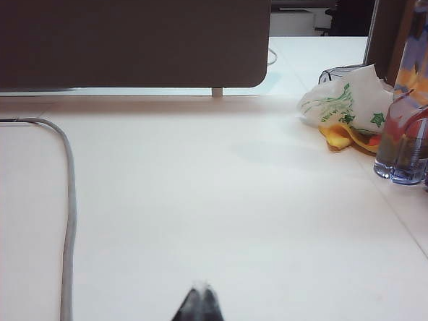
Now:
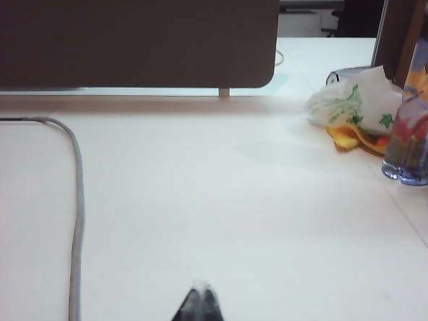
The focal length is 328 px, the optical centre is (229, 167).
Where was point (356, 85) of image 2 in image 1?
[348, 84]
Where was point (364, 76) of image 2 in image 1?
[356, 75]
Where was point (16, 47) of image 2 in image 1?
[6, 48]
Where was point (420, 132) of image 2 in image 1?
[411, 131]
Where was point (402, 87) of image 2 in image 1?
[393, 86]
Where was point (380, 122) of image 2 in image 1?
[372, 121]
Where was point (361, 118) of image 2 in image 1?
[353, 117]
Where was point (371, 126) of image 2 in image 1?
[363, 125]
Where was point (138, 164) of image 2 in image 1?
[130, 165]
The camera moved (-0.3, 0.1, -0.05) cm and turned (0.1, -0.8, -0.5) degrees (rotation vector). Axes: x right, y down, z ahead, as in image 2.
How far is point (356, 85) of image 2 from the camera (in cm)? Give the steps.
Same point in image 1: (348, 84)
Lens distortion: small
Without the rotation = (348, 84) rotated by (-0.1, 0.8, 0.5) degrees = (354, 85)
Disparity in x = 354 - 356 = -2 px, too small to triangulate
Depth by eye ≈ 48.0 cm
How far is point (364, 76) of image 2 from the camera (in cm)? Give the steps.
Same point in image 1: (356, 75)
Lens distortion: small
Without the rotation = (356, 75) rotated by (-0.1, 0.8, 0.5) degrees = (362, 76)
Disparity in x = 362 - 364 = -2 px, too small to triangulate
Depth by eye ≈ 47.1 cm
